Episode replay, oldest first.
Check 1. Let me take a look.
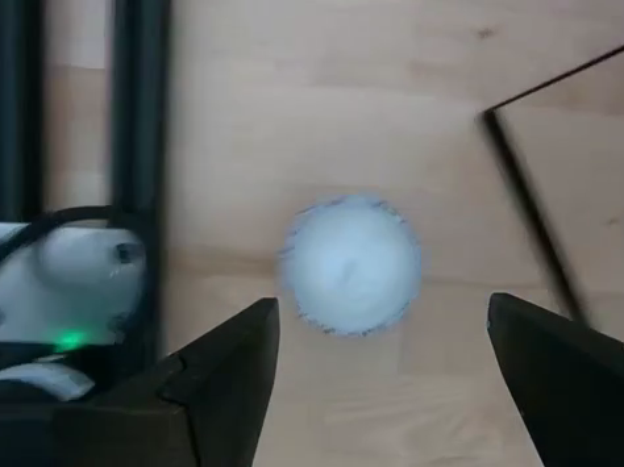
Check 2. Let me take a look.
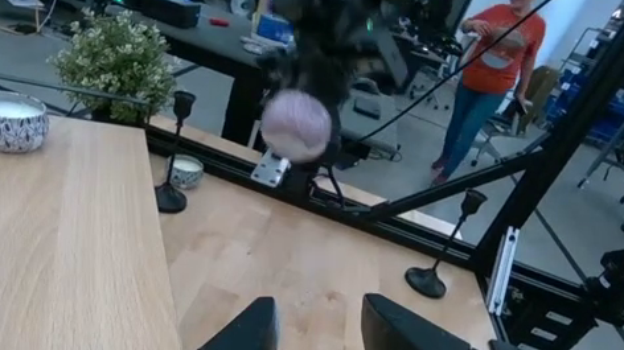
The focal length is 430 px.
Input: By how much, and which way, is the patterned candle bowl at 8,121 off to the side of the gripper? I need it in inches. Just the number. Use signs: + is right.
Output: -9.3
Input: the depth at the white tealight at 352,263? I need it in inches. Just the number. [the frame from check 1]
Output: 7.0
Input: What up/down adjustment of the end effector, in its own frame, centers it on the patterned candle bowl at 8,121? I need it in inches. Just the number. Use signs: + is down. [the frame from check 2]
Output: -0.9
